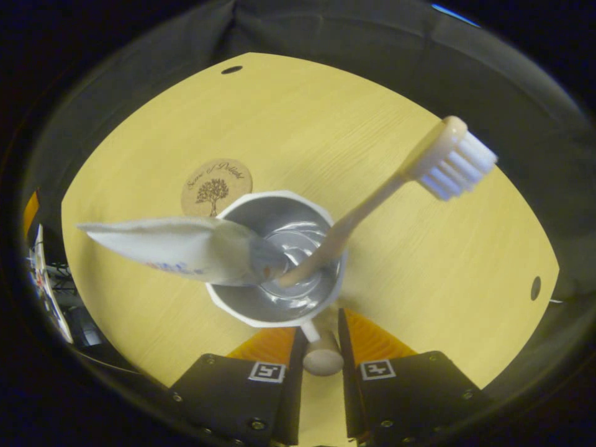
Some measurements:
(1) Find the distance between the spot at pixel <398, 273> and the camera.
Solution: 17 centimetres.
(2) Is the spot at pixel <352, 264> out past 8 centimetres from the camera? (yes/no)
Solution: Yes.
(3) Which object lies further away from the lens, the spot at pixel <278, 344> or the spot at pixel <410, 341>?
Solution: The spot at pixel <410, 341>.
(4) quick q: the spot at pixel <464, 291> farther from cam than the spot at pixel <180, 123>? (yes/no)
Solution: No.
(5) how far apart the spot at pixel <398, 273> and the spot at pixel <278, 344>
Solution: 14 centimetres.
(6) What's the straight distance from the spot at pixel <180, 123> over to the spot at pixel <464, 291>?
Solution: 51 centimetres.
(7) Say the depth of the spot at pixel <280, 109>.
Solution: 27 centimetres.
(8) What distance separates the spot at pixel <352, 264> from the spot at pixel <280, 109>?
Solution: 27 centimetres.
